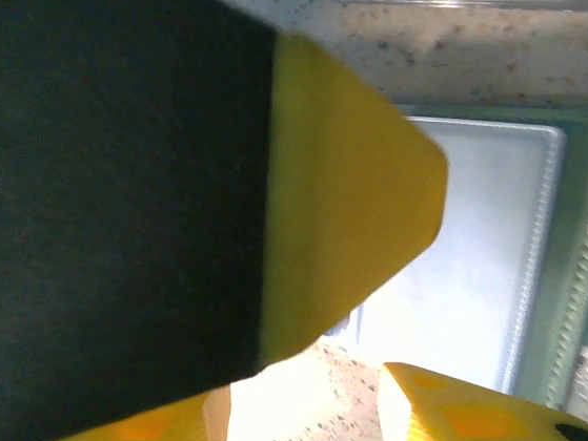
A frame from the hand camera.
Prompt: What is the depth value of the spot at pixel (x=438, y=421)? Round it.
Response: 0.06m

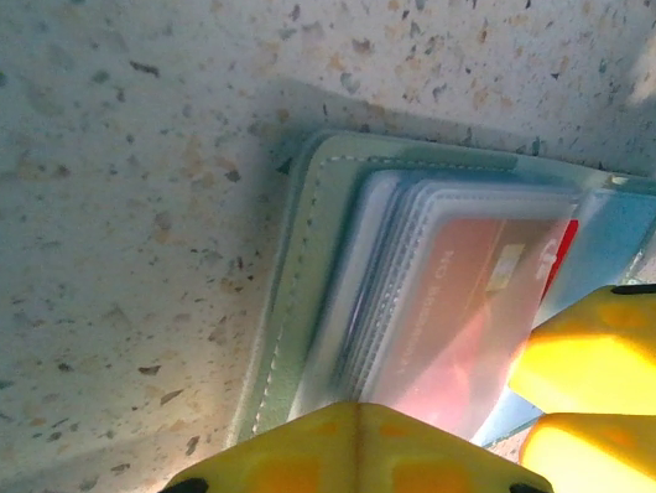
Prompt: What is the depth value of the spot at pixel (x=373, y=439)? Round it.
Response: 0.07m

